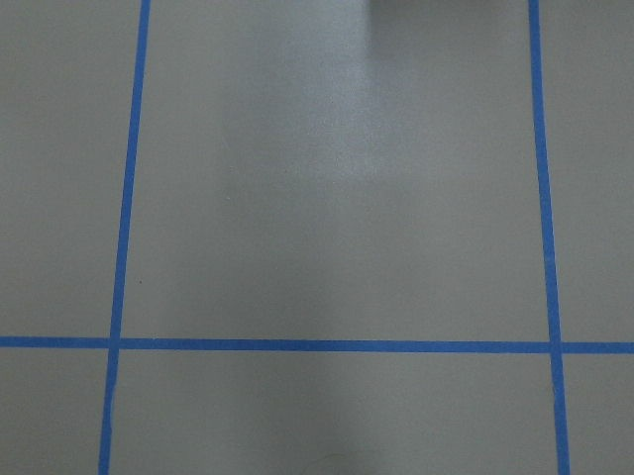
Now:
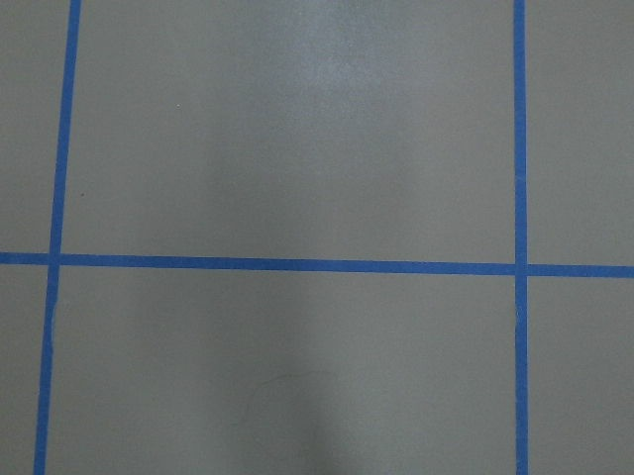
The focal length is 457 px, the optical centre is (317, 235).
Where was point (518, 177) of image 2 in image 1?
[547, 258]
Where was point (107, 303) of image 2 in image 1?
[162, 384]
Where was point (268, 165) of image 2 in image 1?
[311, 252]
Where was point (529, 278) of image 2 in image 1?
[564, 356]
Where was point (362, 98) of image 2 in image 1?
[395, 187]
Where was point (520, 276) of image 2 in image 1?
[555, 354]
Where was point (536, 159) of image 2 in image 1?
[563, 241]
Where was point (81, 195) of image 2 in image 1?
[139, 282]
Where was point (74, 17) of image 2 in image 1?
[134, 121]
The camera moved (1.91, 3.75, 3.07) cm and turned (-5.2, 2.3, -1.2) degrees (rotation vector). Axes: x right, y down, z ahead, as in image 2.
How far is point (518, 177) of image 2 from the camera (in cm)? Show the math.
Match in image 1: (547, 258)
Lens distortion: small
Without the rotation = (547, 258) rotated by (5.2, -2.3, 1.2) degrees = (524, 221)
Disparity in y = 221 - 177 = 44 px
Pixels from centre = 221 - 235 = -14 px
Depth = (focal length * move down - pixels from centre * move ahead) / disparity = (457 * 3.75 - (-14) * 3.07) / 44 = (1713.75 - (-42.98)) / 44 = 1756.73 / 44 = 39.9 cm
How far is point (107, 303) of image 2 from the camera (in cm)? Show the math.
Match in image 1: (162, 384)
Lens distortion: small
Without the rotation = (162, 384) rotated by (5.2, -2.3, 1.2) degrees = (143, 338)
Disparity in x = 143 - 107 = 36 px
Pixels from centre = 143 - 317 = -174 px
Depth = (focal length * move right - pixels from centre * move ahead) / disparity = (457 * 1.91 - (-174) * 3.07) / 36 = (872.87 - (-534.18)) / 36 = 1407.05 / 36 = 39.1 cm
